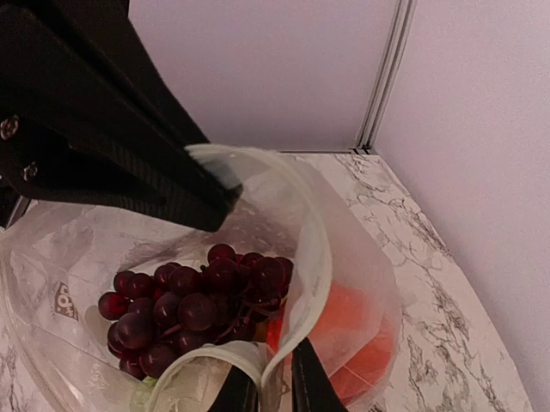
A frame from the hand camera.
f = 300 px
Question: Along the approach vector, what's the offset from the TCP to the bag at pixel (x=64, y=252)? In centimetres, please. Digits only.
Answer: 21.0

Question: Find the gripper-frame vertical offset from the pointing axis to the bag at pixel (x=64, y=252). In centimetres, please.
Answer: down 11.8

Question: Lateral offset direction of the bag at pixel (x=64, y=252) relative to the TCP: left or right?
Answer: left

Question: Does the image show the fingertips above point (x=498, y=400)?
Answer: yes

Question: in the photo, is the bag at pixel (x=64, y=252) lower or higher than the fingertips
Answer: higher

